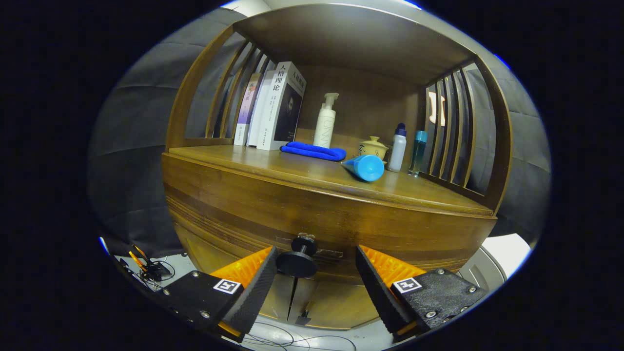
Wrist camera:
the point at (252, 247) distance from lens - 16.0 centimeters.
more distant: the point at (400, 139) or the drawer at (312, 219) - The point at (400, 139).
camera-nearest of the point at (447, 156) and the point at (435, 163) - The point at (447, 156).
